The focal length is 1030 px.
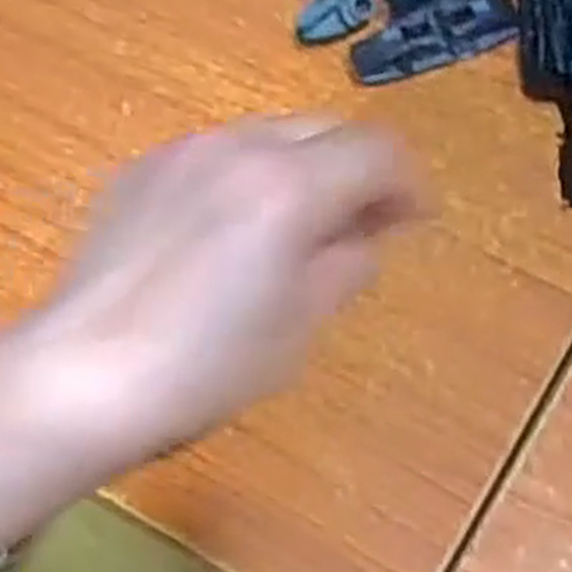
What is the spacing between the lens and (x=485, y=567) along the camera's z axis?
35.1 cm

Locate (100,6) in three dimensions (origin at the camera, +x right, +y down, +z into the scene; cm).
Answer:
(-8.1, -12.3, 47.7)

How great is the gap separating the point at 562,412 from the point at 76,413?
0.613 ft

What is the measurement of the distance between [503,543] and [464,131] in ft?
0.571

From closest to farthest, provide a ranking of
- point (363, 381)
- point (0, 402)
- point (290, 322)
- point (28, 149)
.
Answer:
1. point (0, 402)
2. point (290, 322)
3. point (363, 381)
4. point (28, 149)

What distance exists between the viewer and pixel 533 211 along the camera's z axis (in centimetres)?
41.4

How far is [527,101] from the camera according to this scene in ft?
1.445

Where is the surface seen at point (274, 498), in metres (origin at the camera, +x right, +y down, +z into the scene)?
(-0.004, 0.077, 0.370)

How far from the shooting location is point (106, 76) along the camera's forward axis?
1.512 ft

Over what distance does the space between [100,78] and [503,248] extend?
189 millimetres

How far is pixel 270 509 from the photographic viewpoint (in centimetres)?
36.8

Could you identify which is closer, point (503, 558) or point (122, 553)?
point (503, 558)

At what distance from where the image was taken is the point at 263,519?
1.204 feet

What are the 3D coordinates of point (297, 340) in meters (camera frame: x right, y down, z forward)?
(0.004, 0.017, 0.318)

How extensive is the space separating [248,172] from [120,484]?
0.144 meters

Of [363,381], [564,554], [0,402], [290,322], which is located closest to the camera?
[0,402]

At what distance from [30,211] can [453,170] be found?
173 mm

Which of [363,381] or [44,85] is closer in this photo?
[363,381]

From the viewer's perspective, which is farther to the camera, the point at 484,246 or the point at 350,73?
the point at 350,73

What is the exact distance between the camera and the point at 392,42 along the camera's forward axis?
439 millimetres

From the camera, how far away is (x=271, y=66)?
45.6 cm

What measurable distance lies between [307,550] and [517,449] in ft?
0.280

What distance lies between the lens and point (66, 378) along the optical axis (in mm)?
275
